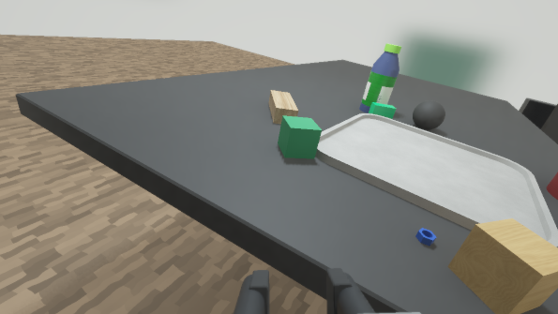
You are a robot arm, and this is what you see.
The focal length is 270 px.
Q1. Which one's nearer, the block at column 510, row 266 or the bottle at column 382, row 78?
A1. The block.

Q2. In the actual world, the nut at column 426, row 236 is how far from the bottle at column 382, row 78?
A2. 38 centimetres.

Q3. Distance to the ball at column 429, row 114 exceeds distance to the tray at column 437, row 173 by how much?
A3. 15 centimetres.

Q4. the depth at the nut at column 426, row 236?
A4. 23 centimetres.

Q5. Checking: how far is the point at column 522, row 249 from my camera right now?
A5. 17 centimetres.

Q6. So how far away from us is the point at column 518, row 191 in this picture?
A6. 34 centimetres.

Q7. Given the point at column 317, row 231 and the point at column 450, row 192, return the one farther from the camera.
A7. The point at column 450, row 192.

